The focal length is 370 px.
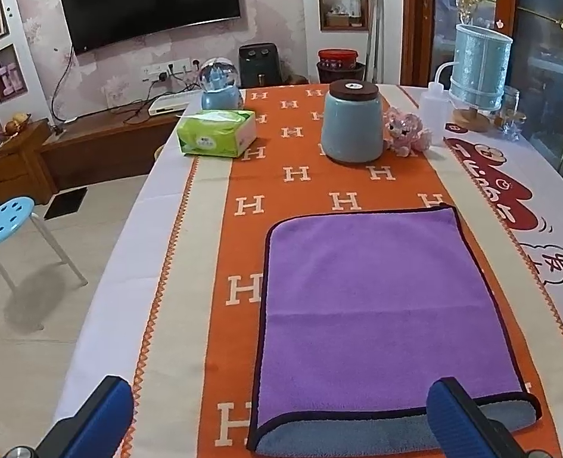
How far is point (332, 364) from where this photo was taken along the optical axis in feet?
1.17

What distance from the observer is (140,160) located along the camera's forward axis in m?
2.12

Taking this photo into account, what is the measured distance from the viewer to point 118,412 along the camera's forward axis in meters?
0.09

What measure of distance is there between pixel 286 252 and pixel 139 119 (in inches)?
73.96

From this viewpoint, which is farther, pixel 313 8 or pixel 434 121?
pixel 313 8

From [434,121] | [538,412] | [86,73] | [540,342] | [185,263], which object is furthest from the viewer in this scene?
[86,73]

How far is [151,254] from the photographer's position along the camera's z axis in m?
0.52

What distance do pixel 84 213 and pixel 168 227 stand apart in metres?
1.71

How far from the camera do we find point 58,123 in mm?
2237

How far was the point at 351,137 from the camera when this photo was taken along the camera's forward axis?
2.058 feet

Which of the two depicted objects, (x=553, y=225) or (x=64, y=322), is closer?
(x=553, y=225)

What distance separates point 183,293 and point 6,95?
2668mm

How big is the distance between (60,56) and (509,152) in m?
2.57

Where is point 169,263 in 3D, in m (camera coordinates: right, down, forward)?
(-0.157, 0.046, 0.498)

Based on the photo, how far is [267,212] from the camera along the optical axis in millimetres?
570

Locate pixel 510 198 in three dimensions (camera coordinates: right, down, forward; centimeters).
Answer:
(41.7, -6.8, 57.6)

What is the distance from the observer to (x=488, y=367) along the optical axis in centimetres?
33.3

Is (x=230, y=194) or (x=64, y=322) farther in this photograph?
(x=64, y=322)

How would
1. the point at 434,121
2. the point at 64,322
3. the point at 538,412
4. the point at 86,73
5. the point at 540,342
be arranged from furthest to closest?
the point at 86,73 > the point at 64,322 > the point at 434,121 > the point at 540,342 > the point at 538,412

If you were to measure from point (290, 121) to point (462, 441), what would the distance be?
814 millimetres

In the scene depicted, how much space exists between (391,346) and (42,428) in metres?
1.31

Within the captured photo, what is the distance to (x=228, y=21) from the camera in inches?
77.76

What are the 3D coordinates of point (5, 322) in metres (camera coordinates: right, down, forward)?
(-1.343, 0.401, 1.364)
